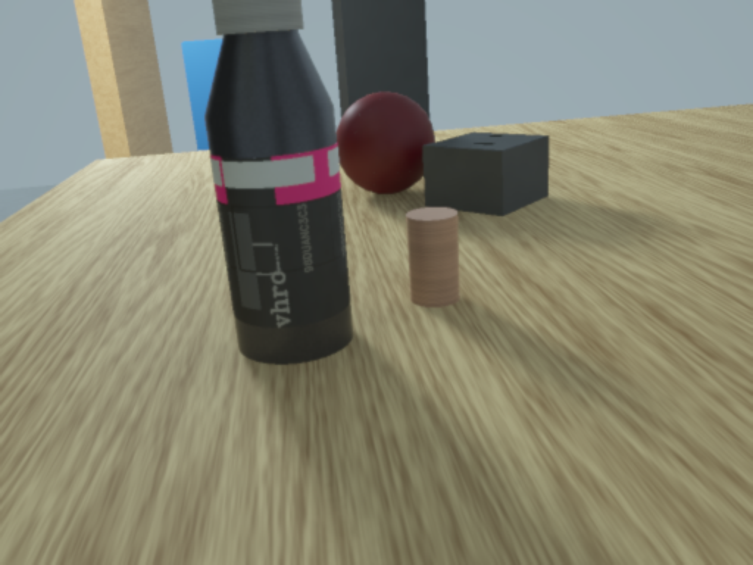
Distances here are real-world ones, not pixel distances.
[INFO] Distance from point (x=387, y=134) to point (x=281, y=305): 24.6 centimetres
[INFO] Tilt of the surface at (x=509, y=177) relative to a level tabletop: 90°
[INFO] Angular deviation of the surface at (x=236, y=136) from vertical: 0°
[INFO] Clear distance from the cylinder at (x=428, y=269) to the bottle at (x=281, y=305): 3.4 centimetres
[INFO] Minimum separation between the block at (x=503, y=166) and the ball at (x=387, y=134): 1.4 centimetres
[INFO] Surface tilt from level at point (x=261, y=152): 89°
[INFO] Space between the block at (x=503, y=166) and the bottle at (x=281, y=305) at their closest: 17.6 centimetres
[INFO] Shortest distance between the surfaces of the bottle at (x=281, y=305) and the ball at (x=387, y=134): 19.6 centimetres
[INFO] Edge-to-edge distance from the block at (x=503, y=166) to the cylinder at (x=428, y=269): 13.0 centimetres
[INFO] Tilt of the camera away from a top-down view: 70°
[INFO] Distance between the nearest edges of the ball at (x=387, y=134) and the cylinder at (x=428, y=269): 17.1 centimetres
